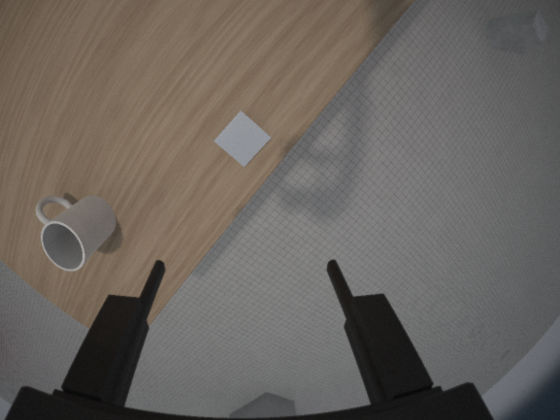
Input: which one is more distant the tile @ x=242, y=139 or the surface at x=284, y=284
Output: the surface at x=284, y=284
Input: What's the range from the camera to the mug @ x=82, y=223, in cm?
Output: ~26.9 cm
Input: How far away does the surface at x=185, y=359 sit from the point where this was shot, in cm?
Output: ~148.9 cm
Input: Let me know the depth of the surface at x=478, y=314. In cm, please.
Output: ~170.9 cm
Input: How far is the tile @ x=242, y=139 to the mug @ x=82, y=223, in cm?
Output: ~21.8 cm
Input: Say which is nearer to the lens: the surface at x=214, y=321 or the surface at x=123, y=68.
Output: the surface at x=123, y=68
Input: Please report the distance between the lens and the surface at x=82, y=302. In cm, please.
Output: ~39.1 cm
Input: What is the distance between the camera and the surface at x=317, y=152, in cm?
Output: ~112.3 cm
